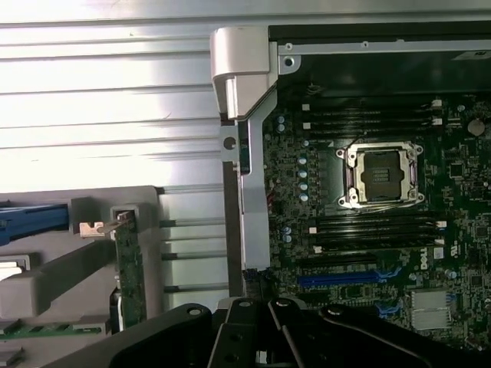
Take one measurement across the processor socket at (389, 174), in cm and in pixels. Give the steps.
True size ≈ 8.4 cm
Opposite edges: (345, 176), (417, 173)
Size in pixels = √((417 - 345)² + (176 - 173)²) = 72 px
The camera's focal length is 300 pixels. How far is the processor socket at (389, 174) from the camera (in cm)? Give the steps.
Depth = focal length · true size / size in pixels = 300 · 8.4 / 72 = 35.0 cm
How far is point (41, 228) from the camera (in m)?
0.274
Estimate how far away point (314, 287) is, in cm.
34.9
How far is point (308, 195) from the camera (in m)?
0.343
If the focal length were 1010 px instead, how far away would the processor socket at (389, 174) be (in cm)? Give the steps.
Depth = focal length · true size / size in pixels = 1010 · 8.4 / 72 = 117.8 cm
